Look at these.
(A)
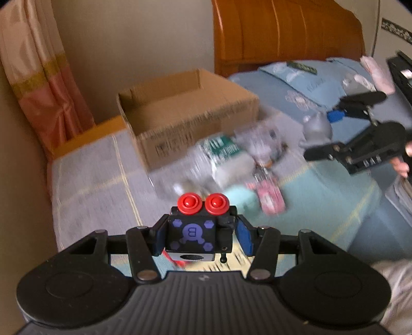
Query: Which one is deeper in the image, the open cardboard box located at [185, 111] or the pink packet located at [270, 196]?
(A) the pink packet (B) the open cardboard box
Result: B
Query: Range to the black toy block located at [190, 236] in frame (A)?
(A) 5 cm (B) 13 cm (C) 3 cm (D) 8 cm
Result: B
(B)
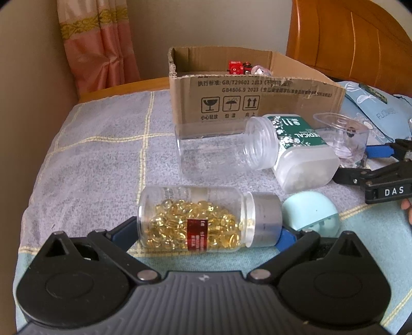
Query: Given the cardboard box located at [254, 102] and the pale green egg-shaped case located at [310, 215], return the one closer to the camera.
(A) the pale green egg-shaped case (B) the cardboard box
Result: A
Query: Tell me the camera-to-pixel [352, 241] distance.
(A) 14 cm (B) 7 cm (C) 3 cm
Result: B
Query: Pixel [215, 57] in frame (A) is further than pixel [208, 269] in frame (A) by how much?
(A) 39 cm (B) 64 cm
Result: B
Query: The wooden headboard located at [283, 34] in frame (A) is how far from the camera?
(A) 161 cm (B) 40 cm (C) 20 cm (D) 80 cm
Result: D
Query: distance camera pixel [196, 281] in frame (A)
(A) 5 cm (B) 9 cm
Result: A
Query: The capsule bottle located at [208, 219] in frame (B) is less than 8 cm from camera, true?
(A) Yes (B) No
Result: B
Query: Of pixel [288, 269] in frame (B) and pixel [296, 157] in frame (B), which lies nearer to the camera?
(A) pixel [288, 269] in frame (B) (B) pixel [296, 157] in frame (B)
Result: A
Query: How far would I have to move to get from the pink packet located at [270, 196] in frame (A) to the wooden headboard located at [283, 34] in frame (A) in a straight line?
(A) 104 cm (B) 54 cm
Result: A
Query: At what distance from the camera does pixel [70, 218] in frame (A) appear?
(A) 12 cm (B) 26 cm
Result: B
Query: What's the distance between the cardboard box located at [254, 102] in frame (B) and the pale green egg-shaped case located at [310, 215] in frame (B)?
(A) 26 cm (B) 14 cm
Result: B
